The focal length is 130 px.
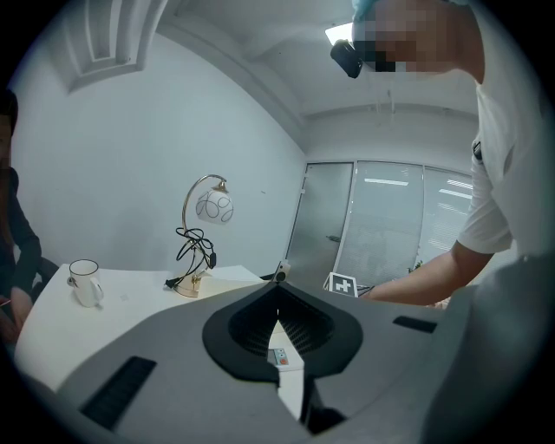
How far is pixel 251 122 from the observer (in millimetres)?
1383

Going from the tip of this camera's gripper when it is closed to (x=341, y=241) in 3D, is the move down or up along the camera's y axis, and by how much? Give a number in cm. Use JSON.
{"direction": "down", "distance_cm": 28.4}

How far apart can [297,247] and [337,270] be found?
800 millimetres

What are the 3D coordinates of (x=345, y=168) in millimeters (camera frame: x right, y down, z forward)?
(1178, -874, 2008)

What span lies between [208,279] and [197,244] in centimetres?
13.6

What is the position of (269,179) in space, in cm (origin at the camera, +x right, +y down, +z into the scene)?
(-10.4, -57.6, 180.5)

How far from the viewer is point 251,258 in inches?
70.57

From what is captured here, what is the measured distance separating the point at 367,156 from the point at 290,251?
2136 millimetres

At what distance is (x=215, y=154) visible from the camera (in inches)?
45.87

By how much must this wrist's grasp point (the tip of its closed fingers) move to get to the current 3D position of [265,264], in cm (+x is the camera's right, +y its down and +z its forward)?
(-18.3, 68.3, 195.0)

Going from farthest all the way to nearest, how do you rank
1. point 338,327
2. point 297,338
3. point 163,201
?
point 163,201
point 297,338
point 338,327

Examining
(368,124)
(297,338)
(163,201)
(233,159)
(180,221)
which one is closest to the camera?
(297,338)

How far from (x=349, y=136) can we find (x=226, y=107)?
208.5 centimetres

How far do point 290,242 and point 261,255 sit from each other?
0.718 m

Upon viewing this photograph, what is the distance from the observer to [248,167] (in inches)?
59.12

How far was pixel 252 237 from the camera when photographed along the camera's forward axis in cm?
175.3

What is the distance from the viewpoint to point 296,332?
7.7 centimetres

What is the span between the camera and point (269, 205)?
1.899 meters

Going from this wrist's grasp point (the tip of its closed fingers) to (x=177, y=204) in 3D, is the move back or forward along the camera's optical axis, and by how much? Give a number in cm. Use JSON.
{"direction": "forward", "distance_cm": 87.9}

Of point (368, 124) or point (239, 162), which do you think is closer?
point (239, 162)

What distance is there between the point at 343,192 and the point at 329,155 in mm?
778

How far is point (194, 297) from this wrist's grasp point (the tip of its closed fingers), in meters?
0.410

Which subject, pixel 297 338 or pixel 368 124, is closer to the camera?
pixel 297 338

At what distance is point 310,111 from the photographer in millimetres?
2178

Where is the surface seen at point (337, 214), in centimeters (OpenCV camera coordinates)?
(98.9, -8.2, 200.5)

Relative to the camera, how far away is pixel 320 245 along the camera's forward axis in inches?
83.06

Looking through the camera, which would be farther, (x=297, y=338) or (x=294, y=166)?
(x=294, y=166)
